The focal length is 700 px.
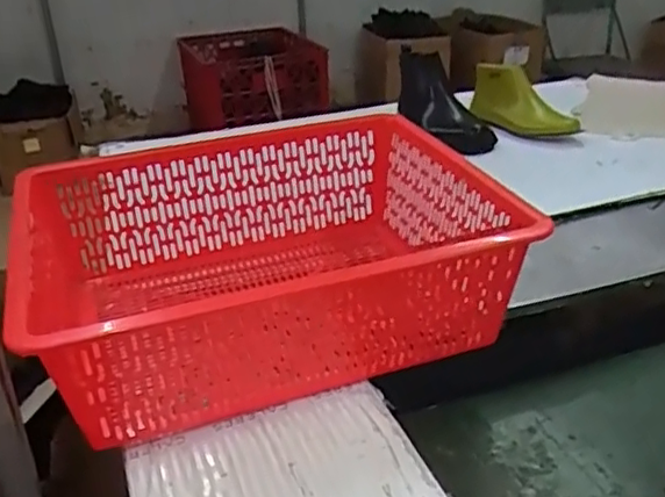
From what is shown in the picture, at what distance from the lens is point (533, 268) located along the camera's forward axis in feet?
2.878

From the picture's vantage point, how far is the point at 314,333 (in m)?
0.617

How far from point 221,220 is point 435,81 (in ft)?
1.791

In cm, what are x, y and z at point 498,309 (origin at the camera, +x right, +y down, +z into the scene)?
(16.0, 5.9, 67.9)

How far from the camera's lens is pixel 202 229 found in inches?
35.03

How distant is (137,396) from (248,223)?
14.21 inches

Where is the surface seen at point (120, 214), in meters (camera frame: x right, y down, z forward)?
(-0.255, -0.041, 0.845)

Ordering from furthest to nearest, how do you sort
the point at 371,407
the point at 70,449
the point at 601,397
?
the point at 70,449 → the point at 601,397 → the point at 371,407

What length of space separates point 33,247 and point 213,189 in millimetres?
229

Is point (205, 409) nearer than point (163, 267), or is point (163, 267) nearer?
point (205, 409)

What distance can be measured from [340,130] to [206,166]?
0.176 meters

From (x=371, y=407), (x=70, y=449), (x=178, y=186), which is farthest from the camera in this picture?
(x=70, y=449)

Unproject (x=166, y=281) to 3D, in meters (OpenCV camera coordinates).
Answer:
(-0.200, 0.040, 0.851)

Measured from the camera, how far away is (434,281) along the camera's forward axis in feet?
2.042

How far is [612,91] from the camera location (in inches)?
57.64

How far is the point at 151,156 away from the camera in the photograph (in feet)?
2.748

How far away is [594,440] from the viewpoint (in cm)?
65.9

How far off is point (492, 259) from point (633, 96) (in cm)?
96.9

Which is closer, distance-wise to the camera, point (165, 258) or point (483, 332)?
point (483, 332)

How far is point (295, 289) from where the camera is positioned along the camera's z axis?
0.554m

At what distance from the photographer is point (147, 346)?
54.2cm

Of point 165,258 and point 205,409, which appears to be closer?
point 205,409

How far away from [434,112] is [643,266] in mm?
497
